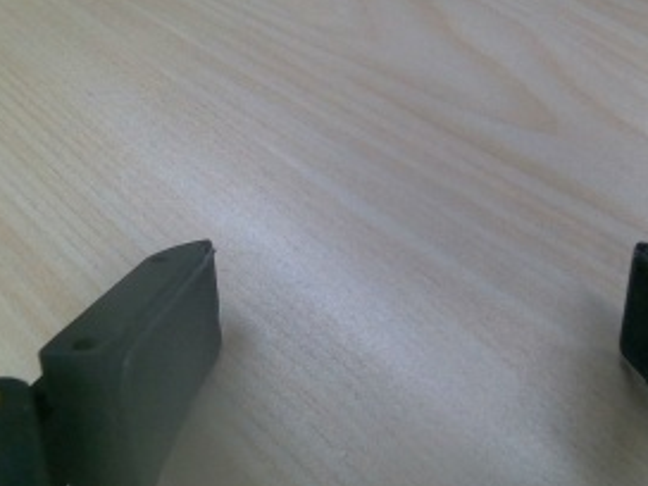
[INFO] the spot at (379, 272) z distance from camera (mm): 112
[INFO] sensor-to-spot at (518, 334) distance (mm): 103
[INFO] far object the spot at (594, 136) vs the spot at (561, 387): spot at (594, 136)
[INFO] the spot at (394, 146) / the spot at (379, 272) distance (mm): 34
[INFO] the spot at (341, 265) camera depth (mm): 114
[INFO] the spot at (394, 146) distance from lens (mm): 127
